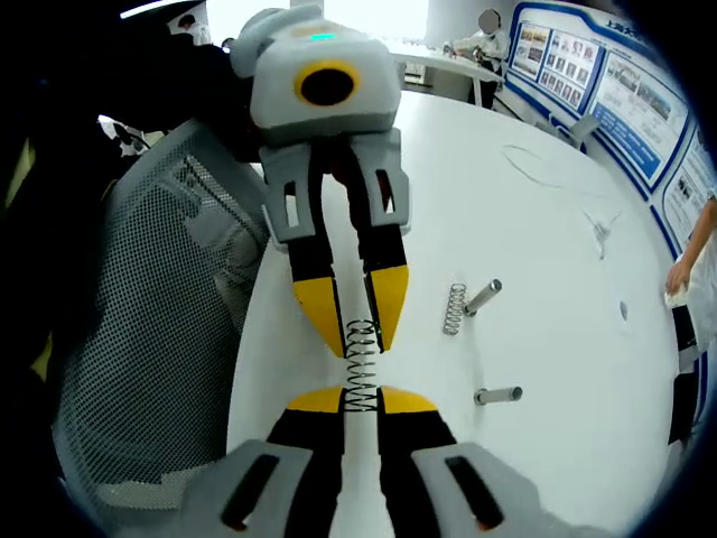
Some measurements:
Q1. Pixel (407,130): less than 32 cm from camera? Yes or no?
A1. no

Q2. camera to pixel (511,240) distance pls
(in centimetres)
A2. 27.6 cm

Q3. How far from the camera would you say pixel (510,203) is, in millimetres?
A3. 314 mm

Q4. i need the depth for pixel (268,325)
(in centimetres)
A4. 21.5 cm

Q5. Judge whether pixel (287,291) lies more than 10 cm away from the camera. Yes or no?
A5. yes

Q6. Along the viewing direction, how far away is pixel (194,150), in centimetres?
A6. 17.5 cm

